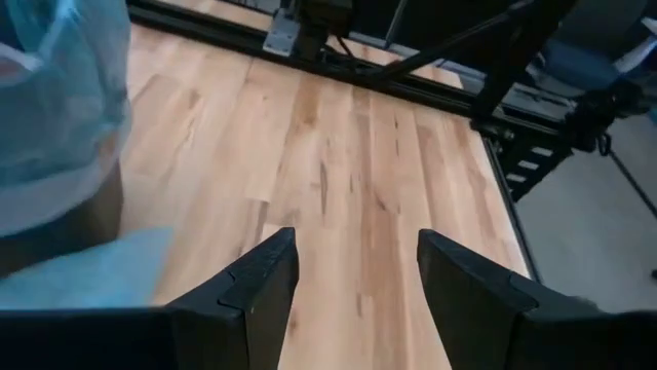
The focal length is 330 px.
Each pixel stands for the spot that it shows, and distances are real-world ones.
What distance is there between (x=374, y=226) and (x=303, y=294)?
13.5 centimetres

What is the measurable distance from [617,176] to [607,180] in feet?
0.512

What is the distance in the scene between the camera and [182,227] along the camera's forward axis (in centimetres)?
36.0

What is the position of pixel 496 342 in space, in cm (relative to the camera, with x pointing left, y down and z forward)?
(-3.3, 3.1, 6.6)

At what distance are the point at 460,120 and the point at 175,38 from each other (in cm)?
55.6

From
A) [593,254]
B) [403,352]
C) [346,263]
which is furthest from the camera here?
[593,254]

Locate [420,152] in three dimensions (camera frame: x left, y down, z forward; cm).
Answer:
(-15.1, -6.0, 56.1)

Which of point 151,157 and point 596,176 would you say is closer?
point 151,157

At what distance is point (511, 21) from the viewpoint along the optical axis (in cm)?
54.2

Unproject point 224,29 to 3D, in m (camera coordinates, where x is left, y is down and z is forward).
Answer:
(0.202, -0.300, 0.625)

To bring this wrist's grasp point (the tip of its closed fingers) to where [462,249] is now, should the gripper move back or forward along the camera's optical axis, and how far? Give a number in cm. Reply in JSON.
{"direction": "back", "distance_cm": 2.1}

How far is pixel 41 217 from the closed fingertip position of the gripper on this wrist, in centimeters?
17.5

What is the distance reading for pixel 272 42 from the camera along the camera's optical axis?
0.619 meters

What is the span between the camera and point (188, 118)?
46.7 centimetres

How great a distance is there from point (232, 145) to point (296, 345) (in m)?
0.272

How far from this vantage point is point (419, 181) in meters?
0.514

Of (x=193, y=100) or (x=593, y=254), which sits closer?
(x=193, y=100)

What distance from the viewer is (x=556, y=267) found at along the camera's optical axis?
1.567 meters

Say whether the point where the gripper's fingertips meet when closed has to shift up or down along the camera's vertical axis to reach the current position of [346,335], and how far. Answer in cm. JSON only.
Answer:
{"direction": "down", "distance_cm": 12.9}

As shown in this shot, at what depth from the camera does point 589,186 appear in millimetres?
2106

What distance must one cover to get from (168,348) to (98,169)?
0.683 feet

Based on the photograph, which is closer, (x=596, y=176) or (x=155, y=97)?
(x=155, y=97)

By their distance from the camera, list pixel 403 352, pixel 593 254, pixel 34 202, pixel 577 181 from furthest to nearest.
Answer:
pixel 577 181 → pixel 593 254 → pixel 403 352 → pixel 34 202

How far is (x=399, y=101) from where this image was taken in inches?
25.54

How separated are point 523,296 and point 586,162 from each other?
9.285 feet

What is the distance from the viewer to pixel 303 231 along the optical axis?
15.72 inches

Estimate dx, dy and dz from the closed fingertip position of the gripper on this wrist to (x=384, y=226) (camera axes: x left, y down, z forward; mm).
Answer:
(-60, 32, 328)
